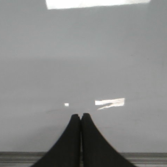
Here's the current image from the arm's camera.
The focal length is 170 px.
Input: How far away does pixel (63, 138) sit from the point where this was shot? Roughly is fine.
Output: Around 8 centimeters.
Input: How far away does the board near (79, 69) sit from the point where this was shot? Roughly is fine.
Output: Around 17 centimeters.
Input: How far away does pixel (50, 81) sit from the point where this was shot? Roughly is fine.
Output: Around 17 centimeters.
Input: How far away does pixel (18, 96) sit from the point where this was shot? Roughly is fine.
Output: Around 17 centimeters.
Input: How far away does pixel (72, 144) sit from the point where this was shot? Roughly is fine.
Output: Around 8 centimeters.
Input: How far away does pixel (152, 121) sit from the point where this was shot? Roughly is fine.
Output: Around 17 centimeters.
